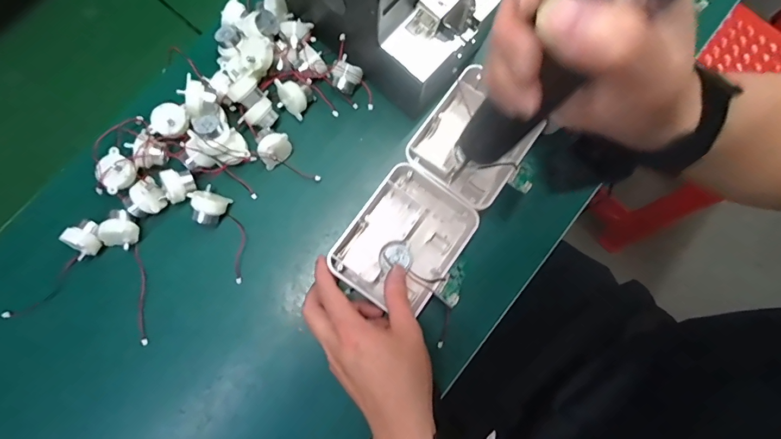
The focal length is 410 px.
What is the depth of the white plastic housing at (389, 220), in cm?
40.2
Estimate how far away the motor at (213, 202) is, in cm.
40.3
